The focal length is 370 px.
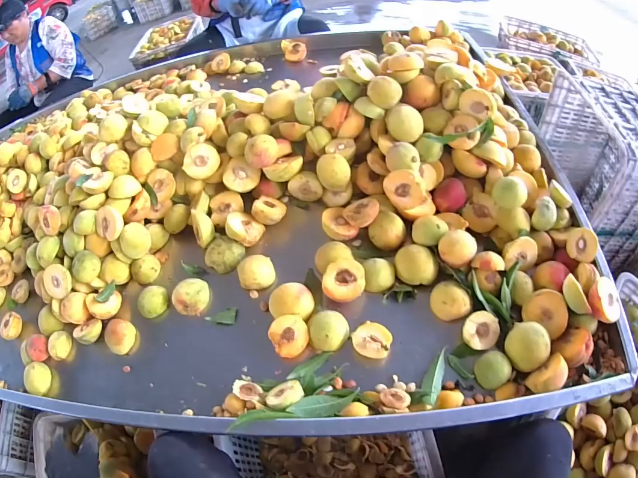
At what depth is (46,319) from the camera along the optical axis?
0.550 metres

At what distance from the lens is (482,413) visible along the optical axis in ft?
1.222

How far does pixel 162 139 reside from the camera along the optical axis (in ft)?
2.181

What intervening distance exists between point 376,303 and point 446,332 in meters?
0.115

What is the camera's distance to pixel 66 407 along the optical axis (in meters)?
0.413

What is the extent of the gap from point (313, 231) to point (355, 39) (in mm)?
748

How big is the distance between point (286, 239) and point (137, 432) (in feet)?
1.535

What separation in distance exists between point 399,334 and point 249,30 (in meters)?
1.278

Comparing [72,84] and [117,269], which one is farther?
[72,84]

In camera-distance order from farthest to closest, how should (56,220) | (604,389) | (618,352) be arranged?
(56,220), (618,352), (604,389)

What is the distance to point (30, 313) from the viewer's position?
2.029 ft

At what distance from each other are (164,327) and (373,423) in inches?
14.33

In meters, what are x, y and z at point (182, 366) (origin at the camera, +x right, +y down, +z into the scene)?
(-0.207, 0.189, 0.508)

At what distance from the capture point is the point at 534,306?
18.17 inches

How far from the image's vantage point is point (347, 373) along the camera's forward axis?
47.7cm

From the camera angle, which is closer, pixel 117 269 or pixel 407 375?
pixel 407 375

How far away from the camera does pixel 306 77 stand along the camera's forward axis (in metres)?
1.032

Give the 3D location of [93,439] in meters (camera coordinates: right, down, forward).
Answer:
(-0.308, 0.261, 0.377)

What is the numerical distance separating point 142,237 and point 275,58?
74.7cm

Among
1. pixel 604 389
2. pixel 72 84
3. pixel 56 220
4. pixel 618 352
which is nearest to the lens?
pixel 604 389

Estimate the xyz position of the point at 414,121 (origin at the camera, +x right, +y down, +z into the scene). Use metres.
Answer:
(0.160, -0.202, 0.592)

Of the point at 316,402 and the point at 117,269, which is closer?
the point at 316,402

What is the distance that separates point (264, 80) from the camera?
100.2cm
